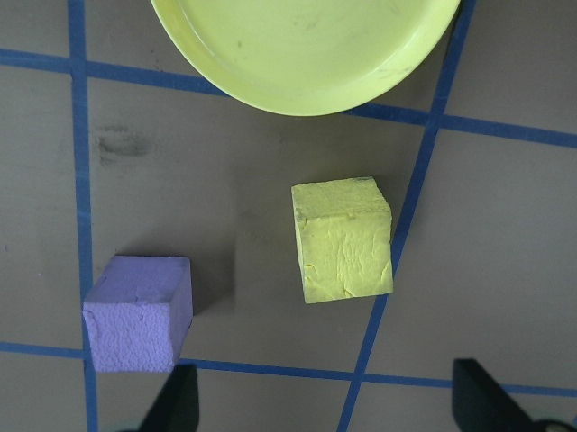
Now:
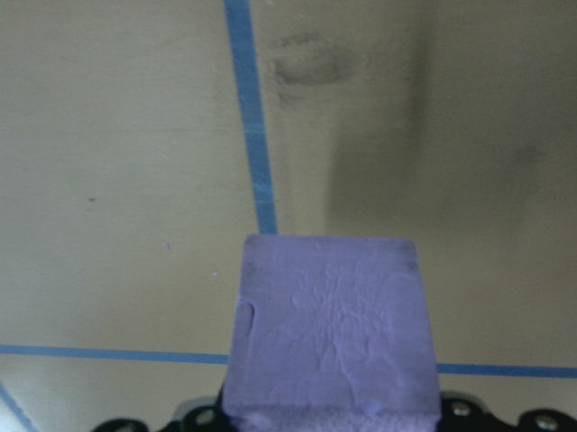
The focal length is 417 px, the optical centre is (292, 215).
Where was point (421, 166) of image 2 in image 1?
[186, 214]
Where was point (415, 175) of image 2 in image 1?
[183, 219]
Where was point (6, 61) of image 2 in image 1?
out of view
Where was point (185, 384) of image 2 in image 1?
out of view
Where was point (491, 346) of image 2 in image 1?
[238, 346]
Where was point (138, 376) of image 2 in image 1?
out of view
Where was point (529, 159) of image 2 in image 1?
[248, 218]
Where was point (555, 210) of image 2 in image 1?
[265, 251]
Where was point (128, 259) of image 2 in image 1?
out of view
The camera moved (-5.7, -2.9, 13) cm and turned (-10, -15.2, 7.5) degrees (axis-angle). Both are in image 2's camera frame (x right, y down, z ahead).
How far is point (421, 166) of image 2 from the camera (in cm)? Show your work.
Same point in image 1: (186, 214)
Lens distortion: small
Corrected for the turn = (186, 214) rotated by (10, 15.2, -7.5) degrees = (294, 148)
Shift in x = 294 - 421 = -127 px
Pixels from centre = 294 - 292 = 2 px
Depth = (focal length * move right - pixels from centre * move ahead) / shift = (417 * (-5.7) - 2 * 13) / (-127) = (-2376.9 - 26) / (-127) = -2402.9 / (-127) = 18.9 cm
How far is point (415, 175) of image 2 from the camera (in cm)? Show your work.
Same point in image 1: (183, 219)
Lens distortion: small
Corrected for the turn = (183, 219) rotated by (10, 15.2, -7.5) degrees = (292, 153)
Shift in x = 292 - 415 = -123 px
Pixels from centre = 292 - 292 = 0 px
Depth = (focal length * move right - pixels from centre * move ahead) / shift = (417 * (-5.7) - 0 * 13) / (-123) = (-2376.9 - 0) / (-123) = -2376.9 / (-123) = 19.3 cm
